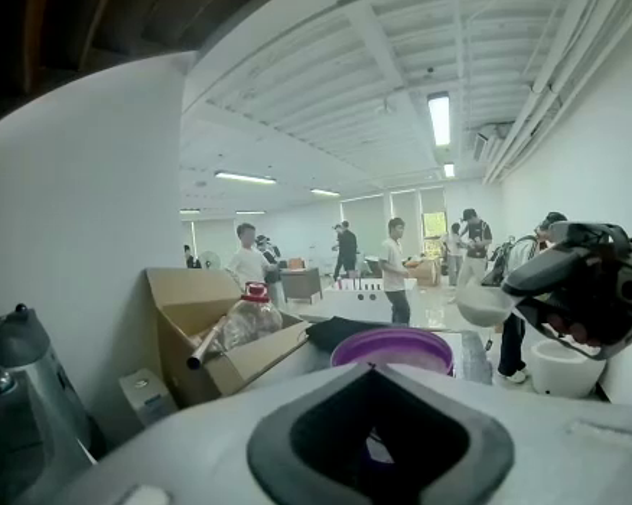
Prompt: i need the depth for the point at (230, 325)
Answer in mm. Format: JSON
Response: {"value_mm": 885}

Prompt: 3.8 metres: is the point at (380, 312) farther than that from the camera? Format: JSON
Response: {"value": false}

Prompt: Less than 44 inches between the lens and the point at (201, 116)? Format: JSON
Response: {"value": false}

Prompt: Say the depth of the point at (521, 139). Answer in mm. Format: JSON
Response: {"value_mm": 1764}

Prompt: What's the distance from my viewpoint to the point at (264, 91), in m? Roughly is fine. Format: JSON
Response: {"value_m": 1.84}

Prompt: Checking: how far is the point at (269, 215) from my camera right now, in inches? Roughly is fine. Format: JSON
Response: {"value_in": 203}

